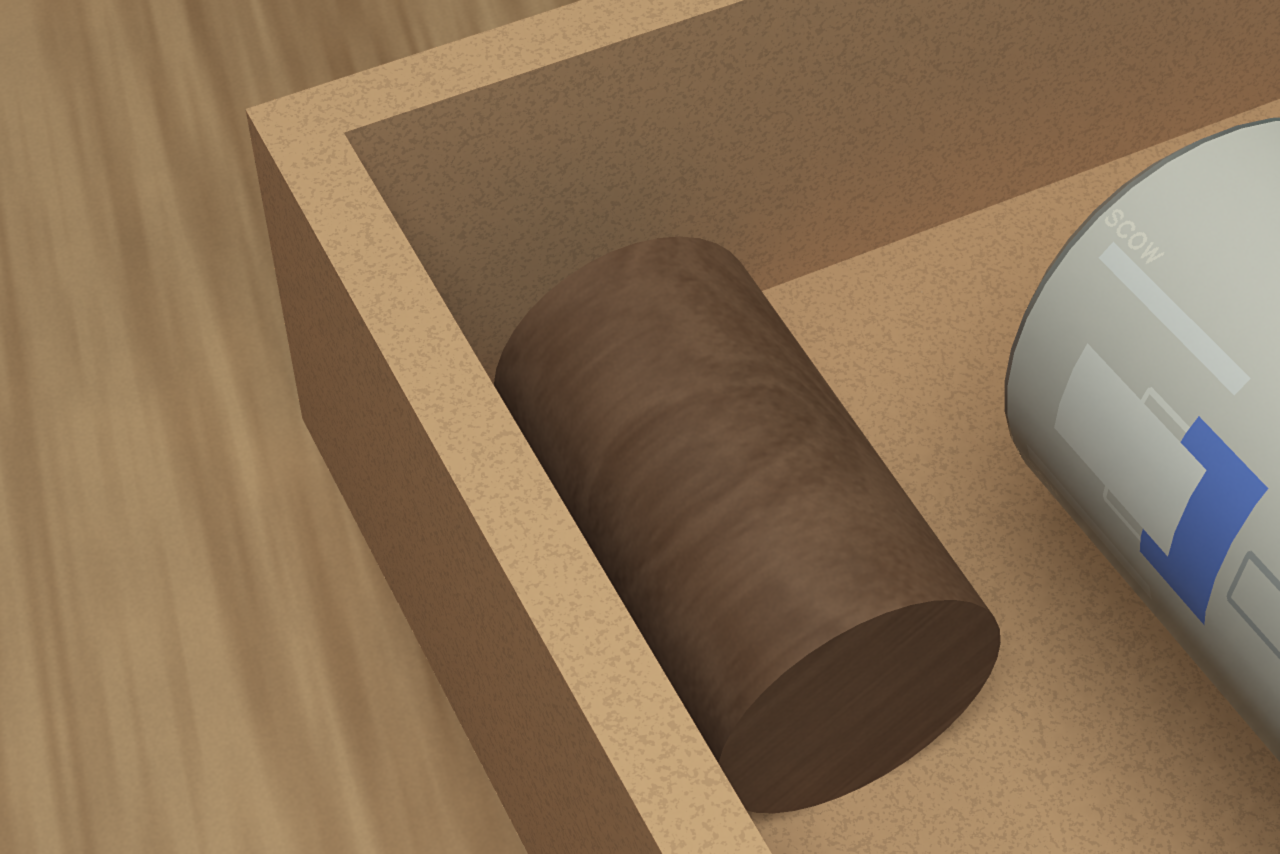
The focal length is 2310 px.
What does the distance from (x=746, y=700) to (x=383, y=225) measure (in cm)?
8.7

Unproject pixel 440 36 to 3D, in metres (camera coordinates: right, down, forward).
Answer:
(-0.041, -0.081, 0.479)

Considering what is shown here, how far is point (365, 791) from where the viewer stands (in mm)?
366

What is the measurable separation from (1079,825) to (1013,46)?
14.0 centimetres

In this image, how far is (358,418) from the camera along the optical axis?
36.1 cm

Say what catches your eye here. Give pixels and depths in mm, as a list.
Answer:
- cylinder (745, 523): 337 mm

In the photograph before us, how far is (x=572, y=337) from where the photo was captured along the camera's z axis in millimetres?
364

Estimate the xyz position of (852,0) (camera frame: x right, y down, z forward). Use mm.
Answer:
(35, -71, 384)

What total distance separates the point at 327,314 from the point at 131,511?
7.0cm

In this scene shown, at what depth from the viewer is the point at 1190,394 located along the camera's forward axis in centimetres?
29.1

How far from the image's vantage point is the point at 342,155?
0.350 metres

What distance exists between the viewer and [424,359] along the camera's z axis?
32.4cm

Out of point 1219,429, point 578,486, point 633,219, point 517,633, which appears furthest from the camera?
point 633,219

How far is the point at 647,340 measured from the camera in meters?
0.359

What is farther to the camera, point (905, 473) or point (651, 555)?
point (905, 473)

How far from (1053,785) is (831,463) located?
0.065m

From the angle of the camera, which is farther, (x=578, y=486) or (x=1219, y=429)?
(x=578, y=486)

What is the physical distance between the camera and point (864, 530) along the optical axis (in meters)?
0.336
